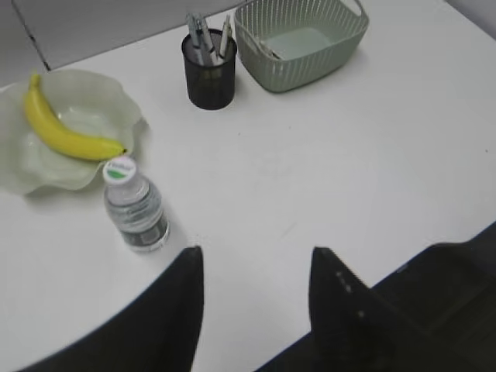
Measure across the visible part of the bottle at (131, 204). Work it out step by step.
Real size ≈ 5.8 cm
Edges: (109, 216), (159, 191)
Size in pixels = √((159 - 109)² + (216 - 191)²) = 56 px
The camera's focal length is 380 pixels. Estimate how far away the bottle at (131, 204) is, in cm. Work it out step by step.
Depth = focal length × real size / size in pixels = 380 × 5.8 / 56 = 39.4 cm
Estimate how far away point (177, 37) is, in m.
0.707
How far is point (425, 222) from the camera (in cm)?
54.5
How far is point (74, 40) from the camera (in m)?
0.630
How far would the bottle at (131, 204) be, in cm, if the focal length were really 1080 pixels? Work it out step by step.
Depth = focal length × real size / size in pixels = 1080 × 5.8 / 56 = 111.9 cm
